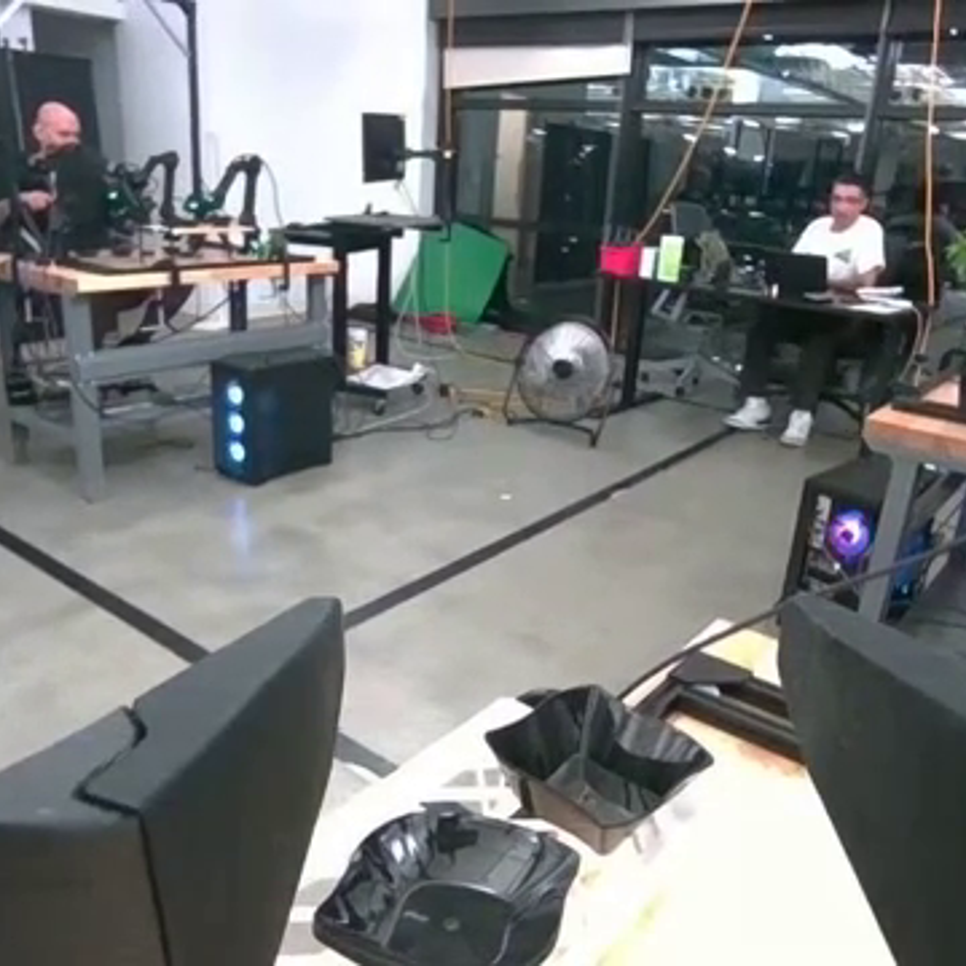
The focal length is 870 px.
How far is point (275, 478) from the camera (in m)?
3.697
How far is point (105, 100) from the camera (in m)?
4.605
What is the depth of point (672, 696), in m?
0.778
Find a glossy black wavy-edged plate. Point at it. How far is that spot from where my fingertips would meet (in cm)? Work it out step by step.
Where the fingertips would meet: at (569, 644), depth ≈ 11.0 cm
Glossy black wavy-edged plate: at (457, 884), depth ≈ 36.0 cm
Ahead = object depth − fingertip depth = 36.0 − 11.0 = 25.0 cm
Right of the fingertips ≈ -2.3 cm
Down from the fingertips ≈ 14.4 cm
Straight-line distance = √(ahead² + right² + down²) = √(25.0² + (-2.3)² + 14.4²) = 28.9 cm
